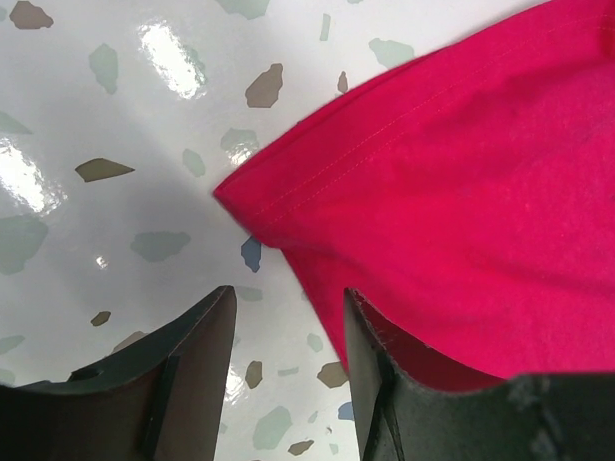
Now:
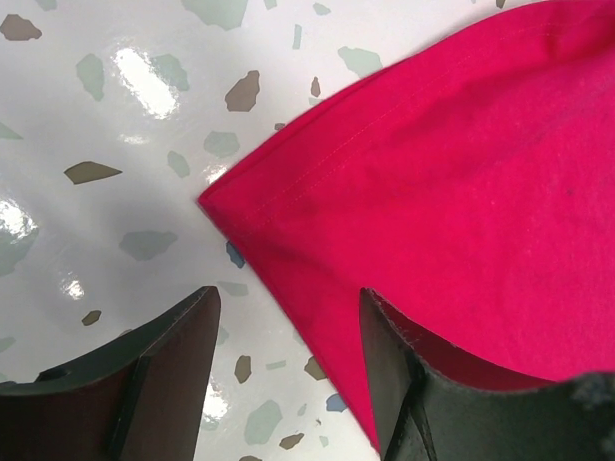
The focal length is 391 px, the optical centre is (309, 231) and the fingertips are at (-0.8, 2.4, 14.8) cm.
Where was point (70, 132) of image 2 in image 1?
[82, 127]
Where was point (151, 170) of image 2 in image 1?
[165, 168]
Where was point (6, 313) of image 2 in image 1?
[14, 311]
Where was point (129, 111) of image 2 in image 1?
[143, 105]
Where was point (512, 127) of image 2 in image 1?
[559, 126]
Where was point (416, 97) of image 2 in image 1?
[454, 89]
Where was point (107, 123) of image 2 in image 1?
[120, 118]
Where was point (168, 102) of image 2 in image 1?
[185, 96]
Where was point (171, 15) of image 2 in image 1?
[190, 3]
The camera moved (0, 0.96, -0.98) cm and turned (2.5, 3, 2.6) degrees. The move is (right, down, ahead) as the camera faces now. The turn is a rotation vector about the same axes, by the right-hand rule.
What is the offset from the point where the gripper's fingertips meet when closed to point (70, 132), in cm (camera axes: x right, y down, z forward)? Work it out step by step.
Same point in image 1: (82, 127)
Lens distortion: small
Without the rotation = (82, 127) rotated by (-2.5, -3, -2.6) degrees = (52, 153)
Disparity in y = 153 - 132 = 21 px
Pixels from centre = 153 - 231 = -78 px
Depth = (focal length * move down - pixels from centre * move ahead) / disparity = (391 * 0.96 - (-78) * (-0.98)) / 21 = (375.36 - 76.44) / 21 = 298.92 / 21 = 14.2 cm
Right of the camera = (x - centre x) * depth / focal length = (70 - 309) * 14.2 / 391 = -8.7 cm
Down from the camera = (y - centre y) * depth / focal length = (132 - 231) * 14.2 / 391 = -3.6 cm
Offset = (right, down, depth) - fingertips = (-8.7, -3.6, 14.2) - (-0.8, 2.4, 14.8) = (-7.9, -6.0, -0.6) cm
If I closed now, would that point be between the fingertips? no
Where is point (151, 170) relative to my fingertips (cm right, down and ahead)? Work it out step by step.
Same point in image 1: (165, 168)
Lens distortion: small
Without the rotation = (165, 168) rotated by (-2.5, -3, -2.6) degrees = (140, 191)
Disparity in y = 191 - 170 = 21 px
Pixels from centre = 191 - 231 = -40 px
Depth = (focal length * move down - pixels from centre * move ahead) / disparity = (391 * 0.96 - (-40) * (-0.98)) / 21 = (375.36 - 39.2) / 21 = 336.16 / 21 = 16.0 cm
Right of the camera = (x - centre x) * depth / focal length = (151 - 309) * 16.0 / 391 = -6.5 cm
Down from the camera = (y - centre y) * depth / focal length = (170 - 231) * 16.0 / 391 = -2.5 cm
Offset = (right, down, depth) - fingertips = (-6.5, -2.5, 16.0) - (-0.8, 2.4, 14.8) = (-5.7, -4.9, 1.2) cm
If I closed now, would that point be between the fingertips? no
